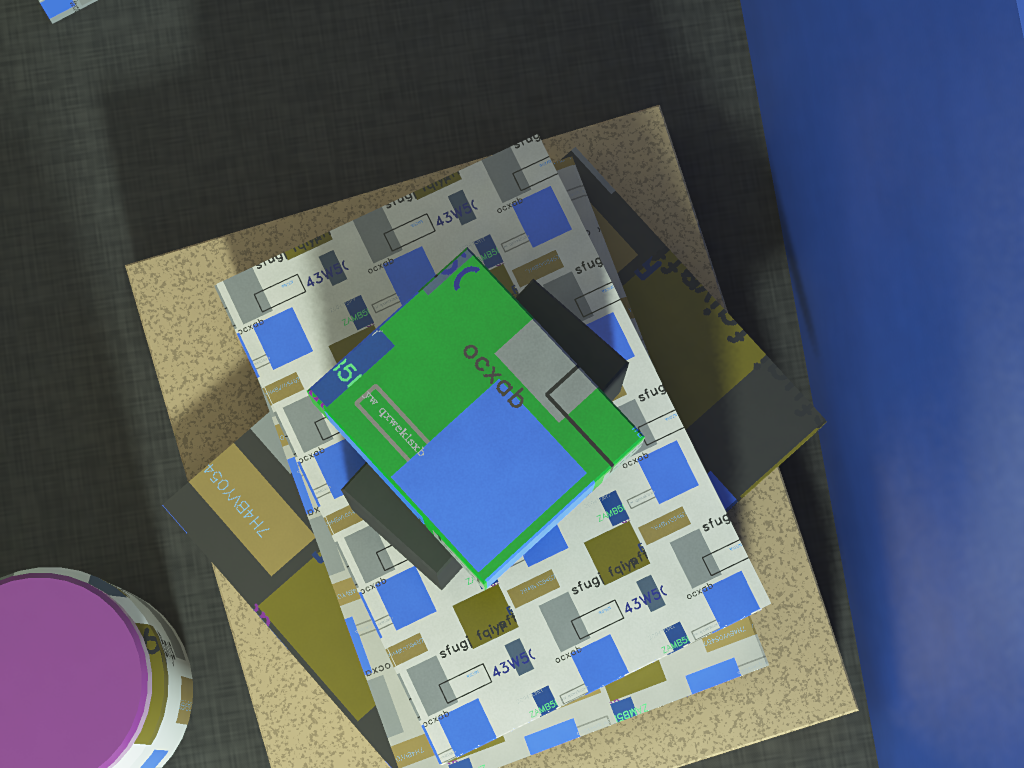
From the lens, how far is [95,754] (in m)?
0.885

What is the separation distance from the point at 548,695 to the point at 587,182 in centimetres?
21.5

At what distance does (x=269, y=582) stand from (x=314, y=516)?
0.041 metres

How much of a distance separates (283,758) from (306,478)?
5.00 inches

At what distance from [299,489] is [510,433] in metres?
0.151

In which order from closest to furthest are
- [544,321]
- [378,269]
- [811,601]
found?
[544,321] → [378,269] → [811,601]

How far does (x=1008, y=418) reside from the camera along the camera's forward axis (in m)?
0.669

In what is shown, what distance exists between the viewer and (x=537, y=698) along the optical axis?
34.62 inches

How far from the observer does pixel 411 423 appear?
799mm

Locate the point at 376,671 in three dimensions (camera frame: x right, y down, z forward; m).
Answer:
(-0.051, 0.108, 0.914)

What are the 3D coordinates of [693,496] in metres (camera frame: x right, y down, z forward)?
(0.066, 0.041, 0.891)

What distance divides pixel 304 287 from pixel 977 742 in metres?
0.297

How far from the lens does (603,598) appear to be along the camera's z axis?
88.5 cm

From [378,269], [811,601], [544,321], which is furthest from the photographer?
[811,601]

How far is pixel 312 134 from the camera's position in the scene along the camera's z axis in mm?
1037

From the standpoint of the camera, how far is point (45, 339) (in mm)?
1022

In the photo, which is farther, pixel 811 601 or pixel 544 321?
pixel 811 601

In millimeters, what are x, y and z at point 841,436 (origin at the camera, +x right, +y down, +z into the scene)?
(130, 21, 959)

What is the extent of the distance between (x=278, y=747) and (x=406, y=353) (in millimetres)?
221

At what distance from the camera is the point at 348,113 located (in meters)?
1.038

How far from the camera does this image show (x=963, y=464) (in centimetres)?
73.8

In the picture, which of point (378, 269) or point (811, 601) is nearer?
point (378, 269)
